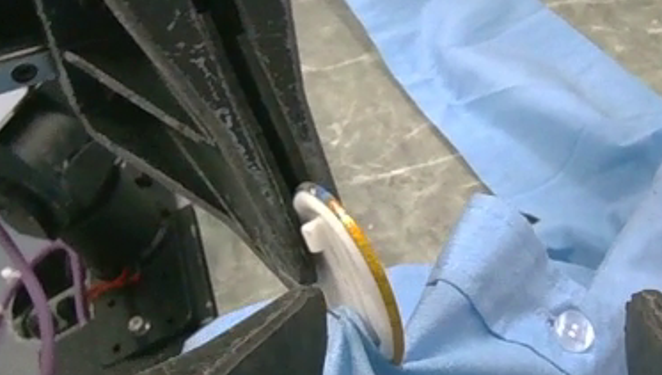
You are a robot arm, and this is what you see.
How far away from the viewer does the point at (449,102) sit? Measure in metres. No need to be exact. 0.58
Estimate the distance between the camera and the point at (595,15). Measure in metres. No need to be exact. 0.57
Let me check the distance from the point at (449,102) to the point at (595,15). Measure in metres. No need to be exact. 0.13
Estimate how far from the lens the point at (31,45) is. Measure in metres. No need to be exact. 0.21
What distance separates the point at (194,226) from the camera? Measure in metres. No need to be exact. 0.61
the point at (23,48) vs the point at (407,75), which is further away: point at (407,75)
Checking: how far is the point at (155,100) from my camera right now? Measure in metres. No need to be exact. 0.19
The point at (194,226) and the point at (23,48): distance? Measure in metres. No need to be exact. 0.40
